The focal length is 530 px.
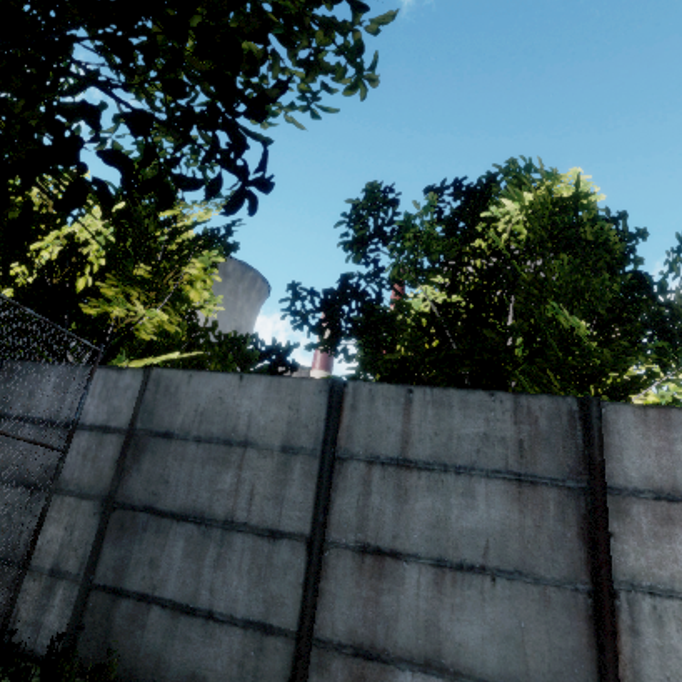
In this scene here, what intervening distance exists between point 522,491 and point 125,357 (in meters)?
9.12

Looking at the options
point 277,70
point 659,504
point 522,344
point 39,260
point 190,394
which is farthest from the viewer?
point 522,344

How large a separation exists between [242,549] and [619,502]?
4.16 metres

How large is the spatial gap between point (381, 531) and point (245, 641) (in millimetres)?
1905

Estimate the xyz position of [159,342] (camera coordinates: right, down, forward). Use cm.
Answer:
(-432, 0, 1240)

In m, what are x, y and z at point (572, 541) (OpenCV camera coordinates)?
(2.32, 1.98, 5.79)

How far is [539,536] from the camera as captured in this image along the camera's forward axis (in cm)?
587

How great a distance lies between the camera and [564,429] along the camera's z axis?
20.1 feet

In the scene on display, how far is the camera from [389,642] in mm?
5867

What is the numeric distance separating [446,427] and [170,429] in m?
3.62

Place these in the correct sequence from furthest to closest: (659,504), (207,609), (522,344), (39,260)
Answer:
(522,344)
(39,260)
(207,609)
(659,504)

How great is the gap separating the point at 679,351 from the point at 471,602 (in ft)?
17.3

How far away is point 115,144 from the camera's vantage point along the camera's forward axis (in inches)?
167

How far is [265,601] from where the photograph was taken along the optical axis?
20.6 ft

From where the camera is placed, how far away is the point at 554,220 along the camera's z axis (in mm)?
11749

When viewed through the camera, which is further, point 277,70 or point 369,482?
point 369,482

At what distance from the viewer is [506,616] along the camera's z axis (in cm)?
571

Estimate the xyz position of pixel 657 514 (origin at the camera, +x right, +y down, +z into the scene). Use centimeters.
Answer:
(317, 171, 580)

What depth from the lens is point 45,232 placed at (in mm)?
9185

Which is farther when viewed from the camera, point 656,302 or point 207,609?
point 656,302

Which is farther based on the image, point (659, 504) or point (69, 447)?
point (69, 447)

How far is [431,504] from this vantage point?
244 inches

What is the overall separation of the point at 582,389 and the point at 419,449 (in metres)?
5.01
